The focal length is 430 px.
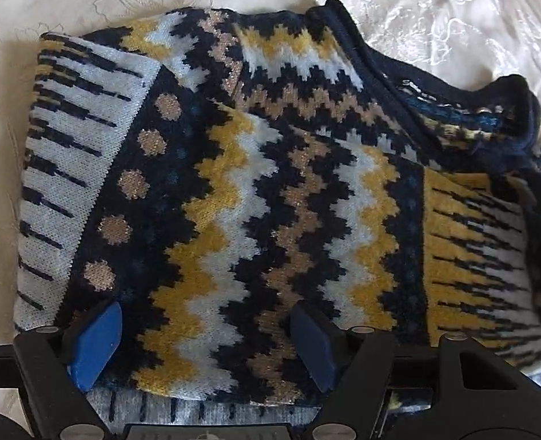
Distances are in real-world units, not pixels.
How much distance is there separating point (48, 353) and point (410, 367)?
0.081 meters

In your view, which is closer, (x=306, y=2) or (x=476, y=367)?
(x=476, y=367)

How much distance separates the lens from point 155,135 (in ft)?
0.525

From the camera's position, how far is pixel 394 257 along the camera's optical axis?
18.0 centimetres

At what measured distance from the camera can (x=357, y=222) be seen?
181 mm

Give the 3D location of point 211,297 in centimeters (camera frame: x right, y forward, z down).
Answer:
(-2.1, 15.0, 2.8)

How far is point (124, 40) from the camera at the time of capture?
182 millimetres

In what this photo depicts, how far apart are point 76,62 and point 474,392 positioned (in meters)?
0.176

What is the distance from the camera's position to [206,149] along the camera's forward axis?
17.2 centimetres

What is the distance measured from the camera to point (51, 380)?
0.072 metres

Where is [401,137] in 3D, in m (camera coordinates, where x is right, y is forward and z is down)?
(0.071, 0.220, -0.044)

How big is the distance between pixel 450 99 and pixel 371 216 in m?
0.136

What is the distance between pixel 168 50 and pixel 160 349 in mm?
137

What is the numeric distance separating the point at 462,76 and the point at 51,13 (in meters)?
0.276

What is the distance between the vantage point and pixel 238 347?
146 mm

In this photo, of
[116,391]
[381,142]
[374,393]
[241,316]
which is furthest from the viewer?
[381,142]

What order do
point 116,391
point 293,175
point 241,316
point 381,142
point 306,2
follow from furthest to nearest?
point 306,2
point 381,142
point 293,175
point 241,316
point 116,391

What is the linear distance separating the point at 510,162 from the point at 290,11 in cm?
17.4

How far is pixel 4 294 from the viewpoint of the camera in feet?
0.430

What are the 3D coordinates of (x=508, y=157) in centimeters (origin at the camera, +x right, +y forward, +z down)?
(16.3, 25.6, -4.1)

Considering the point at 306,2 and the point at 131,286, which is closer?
the point at 131,286

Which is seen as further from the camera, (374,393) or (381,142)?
(381,142)

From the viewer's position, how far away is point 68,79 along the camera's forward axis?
0.151 meters
